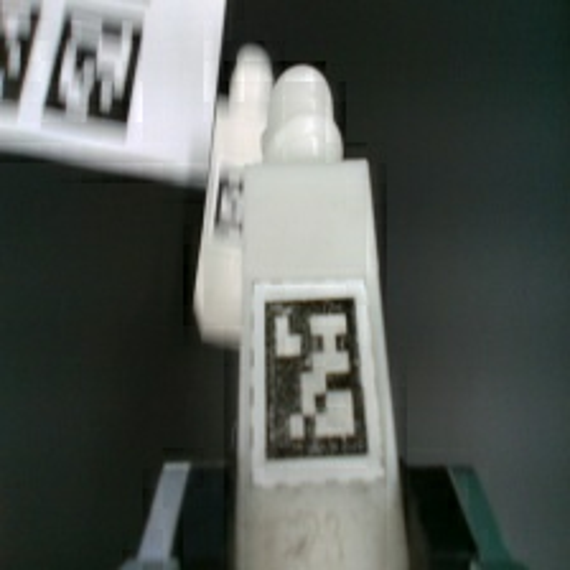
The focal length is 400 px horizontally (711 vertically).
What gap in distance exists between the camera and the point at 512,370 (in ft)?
0.712

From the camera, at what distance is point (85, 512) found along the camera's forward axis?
0.189 metres

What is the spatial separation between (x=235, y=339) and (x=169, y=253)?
46 mm

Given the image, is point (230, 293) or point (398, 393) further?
point (398, 393)

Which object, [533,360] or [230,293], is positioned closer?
[230,293]

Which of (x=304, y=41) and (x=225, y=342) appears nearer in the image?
(x=225, y=342)

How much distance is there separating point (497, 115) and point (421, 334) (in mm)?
98

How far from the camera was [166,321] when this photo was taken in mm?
209

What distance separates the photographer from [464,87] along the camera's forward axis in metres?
0.252

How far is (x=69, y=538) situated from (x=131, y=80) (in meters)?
0.143

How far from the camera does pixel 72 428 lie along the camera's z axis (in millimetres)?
196

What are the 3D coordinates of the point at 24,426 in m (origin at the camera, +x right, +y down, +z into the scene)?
(-0.128, 0.040, 0.195)

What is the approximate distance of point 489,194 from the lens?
0.779ft

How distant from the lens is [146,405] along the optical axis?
20.0cm

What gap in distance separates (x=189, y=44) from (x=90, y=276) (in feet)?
0.317

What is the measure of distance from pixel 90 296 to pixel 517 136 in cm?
25.2

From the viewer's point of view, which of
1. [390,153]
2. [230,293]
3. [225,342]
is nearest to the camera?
[230,293]

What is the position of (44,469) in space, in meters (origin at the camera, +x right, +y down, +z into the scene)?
(-0.116, 0.050, 0.191)

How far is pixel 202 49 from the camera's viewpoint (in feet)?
0.803

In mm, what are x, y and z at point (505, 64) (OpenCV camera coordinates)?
(138, -77, 258)

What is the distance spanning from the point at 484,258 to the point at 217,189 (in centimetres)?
15.1

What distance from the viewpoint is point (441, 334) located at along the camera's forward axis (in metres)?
0.219

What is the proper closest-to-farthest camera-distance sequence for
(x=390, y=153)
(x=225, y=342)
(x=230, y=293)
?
(x=230, y=293) → (x=225, y=342) → (x=390, y=153)
